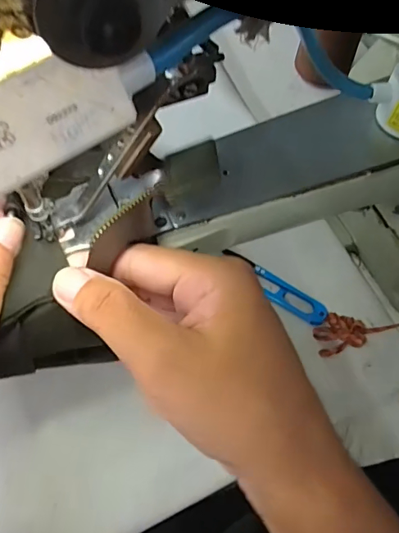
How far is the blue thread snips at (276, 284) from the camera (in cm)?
37.6
